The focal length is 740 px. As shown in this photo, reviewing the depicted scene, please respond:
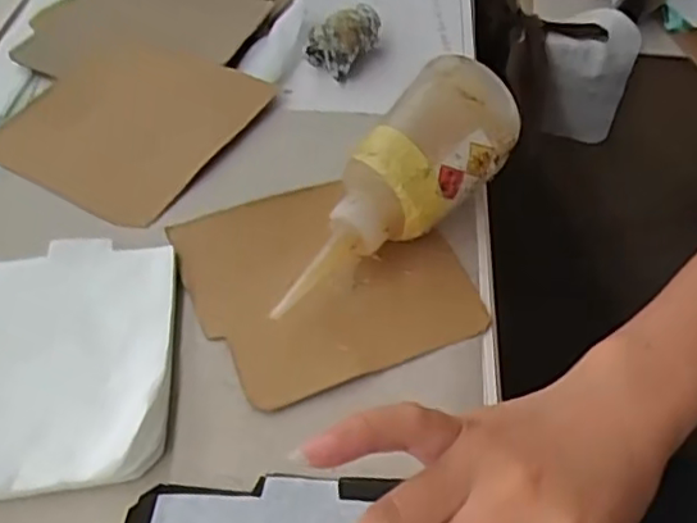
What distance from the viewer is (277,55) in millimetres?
491

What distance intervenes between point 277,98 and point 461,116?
0.457 feet

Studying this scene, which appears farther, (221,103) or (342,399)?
(221,103)

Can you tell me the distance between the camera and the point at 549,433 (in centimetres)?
26.5

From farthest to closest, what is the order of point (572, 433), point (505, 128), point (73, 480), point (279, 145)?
point (279, 145) → point (505, 128) → point (73, 480) → point (572, 433)

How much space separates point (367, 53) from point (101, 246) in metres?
0.21

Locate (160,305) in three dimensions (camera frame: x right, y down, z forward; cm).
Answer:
(-9.2, 2.2, 36.8)

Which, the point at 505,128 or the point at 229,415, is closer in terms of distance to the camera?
the point at 229,415

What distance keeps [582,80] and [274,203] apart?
0.925 ft

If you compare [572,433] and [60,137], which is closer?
[572,433]

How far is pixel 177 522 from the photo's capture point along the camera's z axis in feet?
0.99

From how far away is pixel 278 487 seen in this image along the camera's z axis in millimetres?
312

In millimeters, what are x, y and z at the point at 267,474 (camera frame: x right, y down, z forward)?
(-35, 92, 317)

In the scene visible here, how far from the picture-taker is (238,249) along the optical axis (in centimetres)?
40.0

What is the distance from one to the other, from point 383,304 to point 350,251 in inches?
1.26

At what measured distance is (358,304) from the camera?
14.67 inches

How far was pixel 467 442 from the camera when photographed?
0.832ft

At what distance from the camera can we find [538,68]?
0.55 m

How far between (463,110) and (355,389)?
0.15 metres

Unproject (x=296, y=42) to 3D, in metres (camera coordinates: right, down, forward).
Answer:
(-0.034, -0.144, 0.494)

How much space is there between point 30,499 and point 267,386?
10.8 cm

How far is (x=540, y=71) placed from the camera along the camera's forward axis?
555mm

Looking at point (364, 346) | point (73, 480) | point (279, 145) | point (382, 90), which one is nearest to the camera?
point (73, 480)
